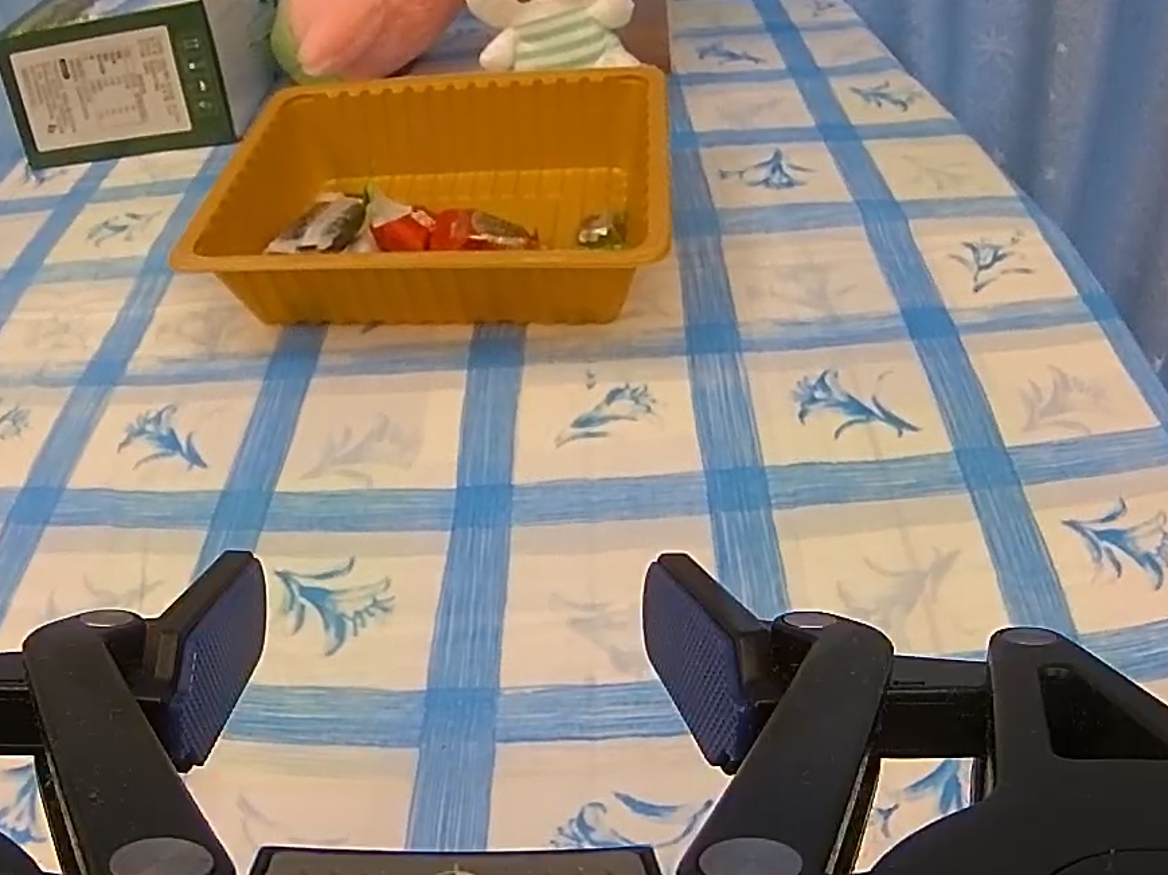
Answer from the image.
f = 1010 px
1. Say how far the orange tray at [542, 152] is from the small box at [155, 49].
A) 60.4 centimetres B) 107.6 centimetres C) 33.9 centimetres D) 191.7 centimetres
C
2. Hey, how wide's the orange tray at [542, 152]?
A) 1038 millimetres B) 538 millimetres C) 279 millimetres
C
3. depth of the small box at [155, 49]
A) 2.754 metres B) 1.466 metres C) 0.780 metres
C
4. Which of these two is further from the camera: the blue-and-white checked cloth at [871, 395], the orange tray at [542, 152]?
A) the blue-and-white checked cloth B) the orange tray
B
